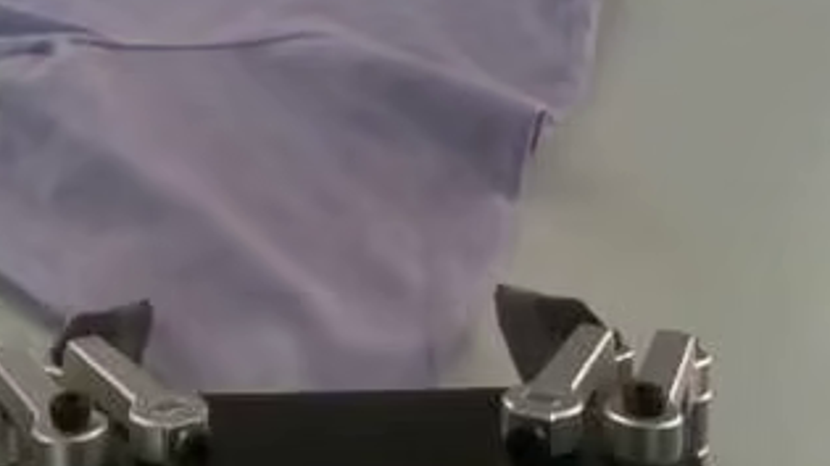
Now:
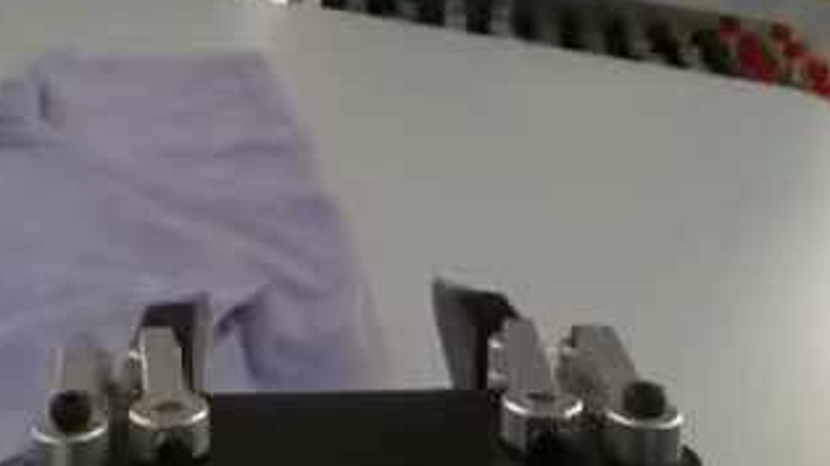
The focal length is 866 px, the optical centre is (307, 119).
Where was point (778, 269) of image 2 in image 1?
out of view
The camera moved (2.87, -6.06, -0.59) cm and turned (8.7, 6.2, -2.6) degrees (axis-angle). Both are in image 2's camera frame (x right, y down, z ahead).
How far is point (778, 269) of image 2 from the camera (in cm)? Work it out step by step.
Same point in image 1: out of view, so can't triangulate
Depth by eye ≈ 44.3 cm
